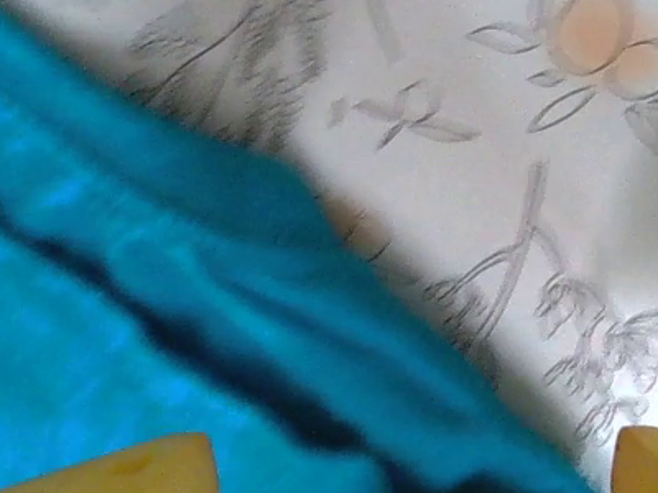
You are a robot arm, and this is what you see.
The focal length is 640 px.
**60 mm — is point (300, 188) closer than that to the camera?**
no

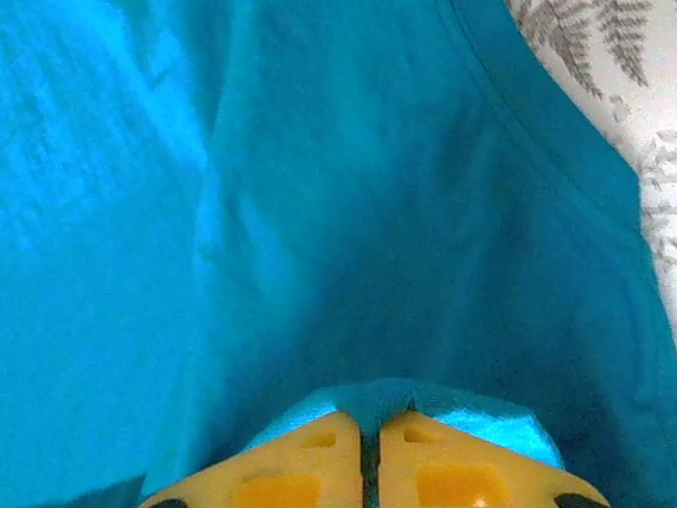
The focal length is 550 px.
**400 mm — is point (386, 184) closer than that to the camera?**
yes

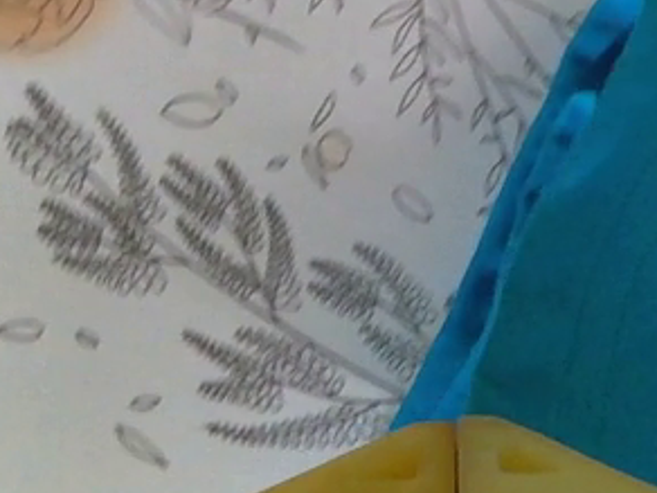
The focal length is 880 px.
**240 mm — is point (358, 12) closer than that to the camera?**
yes

